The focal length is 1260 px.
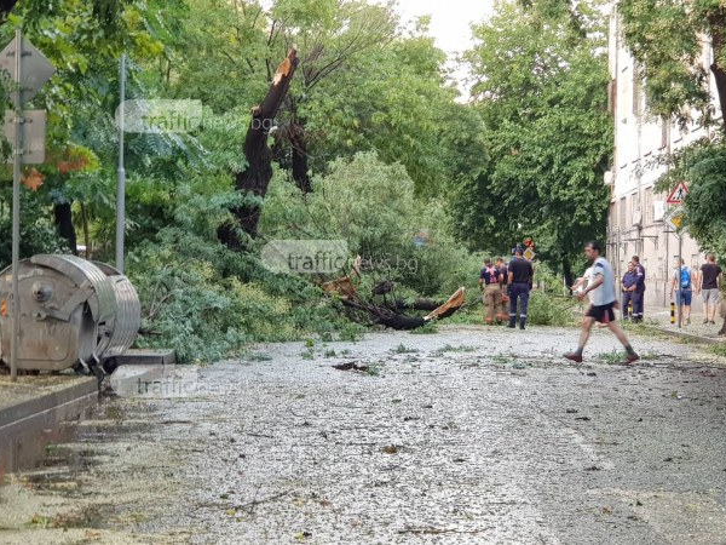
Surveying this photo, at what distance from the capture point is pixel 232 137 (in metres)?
34.2

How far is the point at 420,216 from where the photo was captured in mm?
35249

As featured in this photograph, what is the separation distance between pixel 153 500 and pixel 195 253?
17782mm

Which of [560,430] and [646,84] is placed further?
[646,84]

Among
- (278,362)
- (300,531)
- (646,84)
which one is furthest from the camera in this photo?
(646,84)

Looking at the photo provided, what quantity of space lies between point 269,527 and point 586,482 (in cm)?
237

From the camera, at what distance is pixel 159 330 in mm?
18284

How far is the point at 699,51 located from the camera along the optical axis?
24966 mm

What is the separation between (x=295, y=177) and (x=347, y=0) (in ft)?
26.0

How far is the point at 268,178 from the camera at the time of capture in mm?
28687

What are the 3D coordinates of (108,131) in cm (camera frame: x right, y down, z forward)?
(-547, -303, 2716)

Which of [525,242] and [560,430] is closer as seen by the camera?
[560,430]

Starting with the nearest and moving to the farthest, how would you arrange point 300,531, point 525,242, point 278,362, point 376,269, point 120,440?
point 300,531, point 120,440, point 278,362, point 376,269, point 525,242

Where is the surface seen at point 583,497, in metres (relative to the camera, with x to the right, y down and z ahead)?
(1.31, 1.33, 7.42)

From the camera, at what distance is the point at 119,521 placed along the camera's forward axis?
6643 mm

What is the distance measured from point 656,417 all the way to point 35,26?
6987 mm

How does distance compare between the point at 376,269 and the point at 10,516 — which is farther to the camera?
the point at 376,269

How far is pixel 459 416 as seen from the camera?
11736mm

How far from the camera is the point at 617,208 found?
189 ft

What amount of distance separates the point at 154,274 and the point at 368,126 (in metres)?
27.4

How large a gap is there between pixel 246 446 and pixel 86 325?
5461 mm

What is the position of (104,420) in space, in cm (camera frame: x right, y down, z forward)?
(-231, 133, 1131)

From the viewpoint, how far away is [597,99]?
61.2 m
